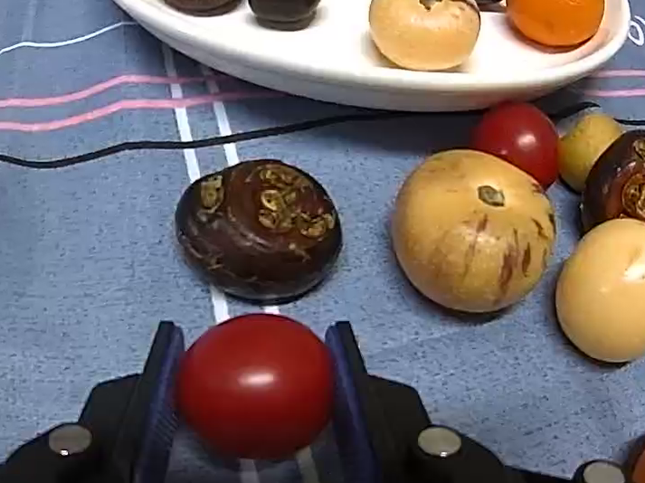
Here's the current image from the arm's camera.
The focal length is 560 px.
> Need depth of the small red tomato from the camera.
The depth is 3.8 inches.
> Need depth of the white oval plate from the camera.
The depth is 6.1 inches.
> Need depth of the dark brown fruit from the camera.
The depth is 5.4 inches.
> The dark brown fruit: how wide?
Around 1.6 inches across.
